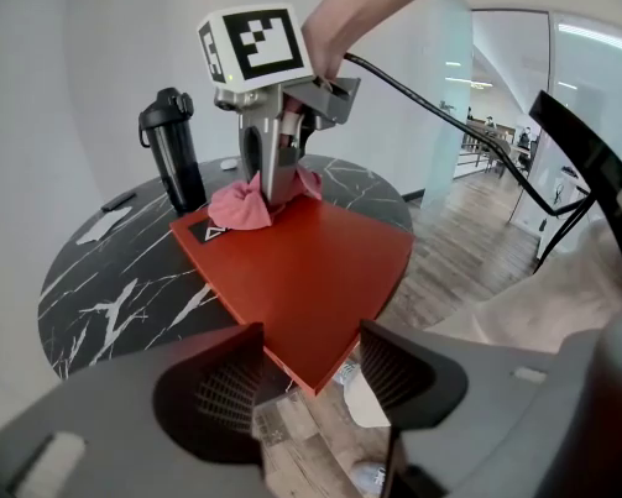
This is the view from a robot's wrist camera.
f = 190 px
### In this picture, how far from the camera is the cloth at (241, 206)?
17.5 centimeters

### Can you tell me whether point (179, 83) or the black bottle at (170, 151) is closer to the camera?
The black bottle at (170, 151)

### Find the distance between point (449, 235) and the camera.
136.2 centimeters

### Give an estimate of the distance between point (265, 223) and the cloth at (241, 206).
2.9 centimeters

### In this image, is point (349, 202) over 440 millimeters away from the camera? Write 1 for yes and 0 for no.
0

